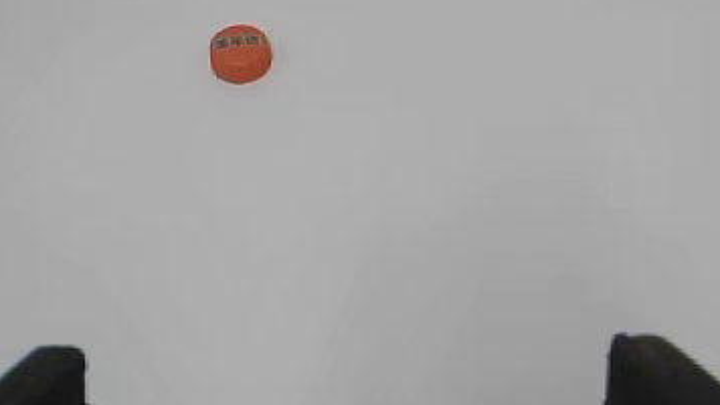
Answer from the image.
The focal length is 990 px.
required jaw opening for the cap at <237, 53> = 3.0 cm
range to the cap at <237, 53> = 47.8 cm
